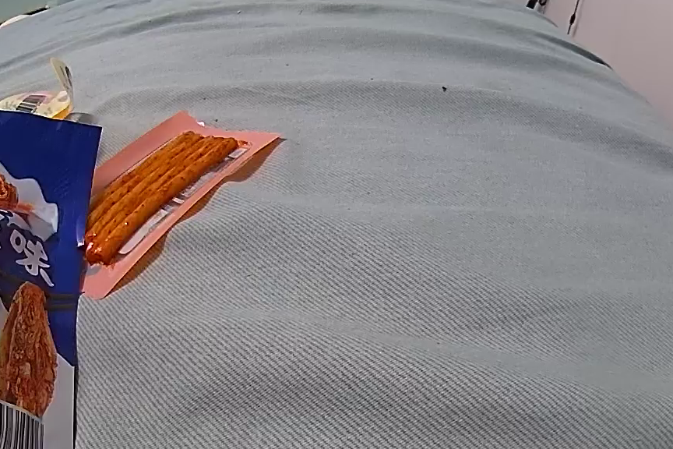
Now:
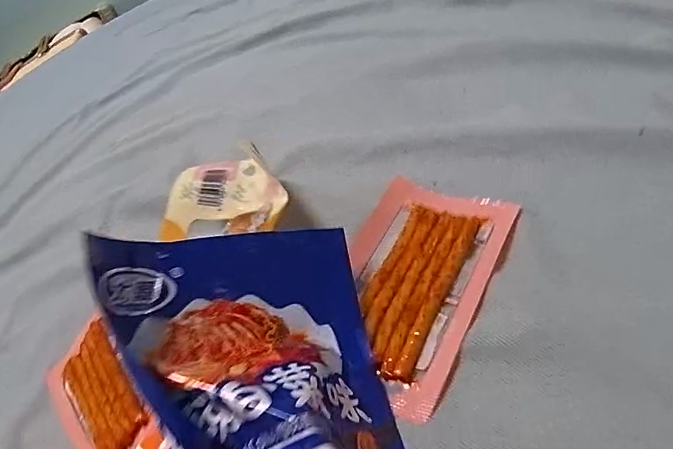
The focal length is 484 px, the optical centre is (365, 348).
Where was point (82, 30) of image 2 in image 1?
[27, 21]
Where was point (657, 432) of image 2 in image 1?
[369, 333]
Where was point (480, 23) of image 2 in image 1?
[337, 23]
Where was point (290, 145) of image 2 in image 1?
[114, 93]
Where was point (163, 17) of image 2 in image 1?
[85, 9]
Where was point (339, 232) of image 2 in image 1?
[95, 129]
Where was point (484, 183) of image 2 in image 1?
[264, 122]
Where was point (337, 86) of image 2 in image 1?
[181, 58]
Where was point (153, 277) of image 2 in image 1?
out of view
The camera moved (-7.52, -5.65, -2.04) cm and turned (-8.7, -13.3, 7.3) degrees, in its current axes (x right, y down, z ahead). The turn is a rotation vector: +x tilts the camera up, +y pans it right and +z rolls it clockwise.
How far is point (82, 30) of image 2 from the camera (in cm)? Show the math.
Match in image 1: (27, 21)
Lens distortion: too large to triangulate
Depth ≈ 104.9 cm
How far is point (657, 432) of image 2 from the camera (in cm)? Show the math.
Match in image 1: (369, 333)
Lens distortion: too large to triangulate
Depth ≈ 14.9 cm
